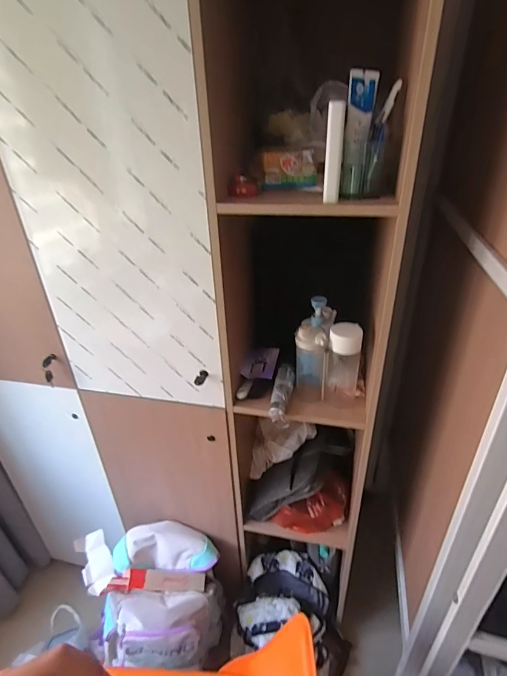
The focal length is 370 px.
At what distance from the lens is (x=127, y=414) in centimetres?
107.3

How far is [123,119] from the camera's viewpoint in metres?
0.660

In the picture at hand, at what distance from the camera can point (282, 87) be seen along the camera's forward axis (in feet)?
2.887

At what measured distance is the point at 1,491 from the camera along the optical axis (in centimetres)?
145.9

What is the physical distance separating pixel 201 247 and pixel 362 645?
1.484 meters

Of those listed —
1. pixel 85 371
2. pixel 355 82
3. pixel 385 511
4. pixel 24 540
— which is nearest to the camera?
pixel 355 82

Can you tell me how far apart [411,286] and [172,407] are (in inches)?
36.93

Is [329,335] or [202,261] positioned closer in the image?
[202,261]

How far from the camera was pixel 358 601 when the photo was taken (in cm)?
170.5

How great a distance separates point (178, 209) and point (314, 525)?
95.2 centimetres

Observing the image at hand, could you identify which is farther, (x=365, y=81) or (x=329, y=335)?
(x=329, y=335)

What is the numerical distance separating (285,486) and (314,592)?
1.682 ft

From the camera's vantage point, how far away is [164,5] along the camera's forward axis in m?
0.569

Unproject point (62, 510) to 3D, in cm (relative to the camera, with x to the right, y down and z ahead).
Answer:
(-80.8, 72.8, 158.3)

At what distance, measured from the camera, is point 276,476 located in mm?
1164

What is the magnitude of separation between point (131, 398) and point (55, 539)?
1043 mm

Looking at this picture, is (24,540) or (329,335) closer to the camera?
(329,335)

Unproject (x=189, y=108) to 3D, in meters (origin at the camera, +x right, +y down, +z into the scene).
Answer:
(-0.107, -0.384, 0.626)

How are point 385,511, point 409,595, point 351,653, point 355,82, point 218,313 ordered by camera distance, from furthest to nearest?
point 385,511 → point 351,653 → point 409,595 → point 218,313 → point 355,82

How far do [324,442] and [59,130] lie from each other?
3.428ft

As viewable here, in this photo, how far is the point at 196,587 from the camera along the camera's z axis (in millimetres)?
1152

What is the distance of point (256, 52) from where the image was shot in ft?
2.813

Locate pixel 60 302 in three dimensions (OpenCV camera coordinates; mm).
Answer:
(-469, -86, 910)
